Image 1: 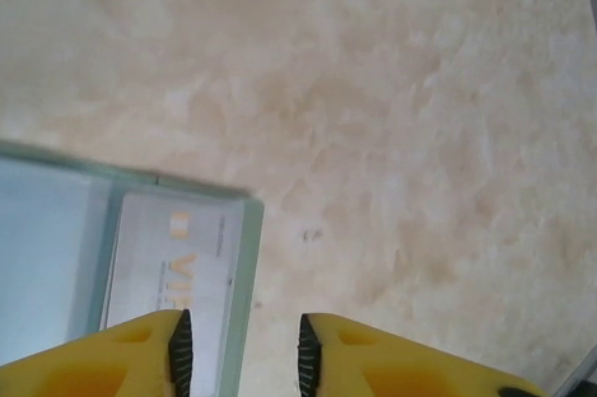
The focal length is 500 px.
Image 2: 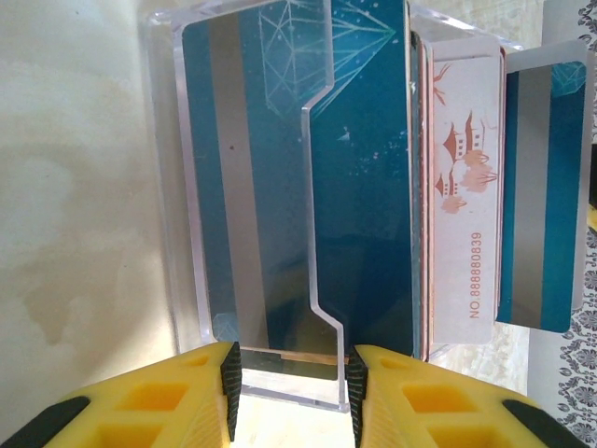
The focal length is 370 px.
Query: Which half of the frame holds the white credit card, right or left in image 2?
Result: right
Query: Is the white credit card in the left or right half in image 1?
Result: left
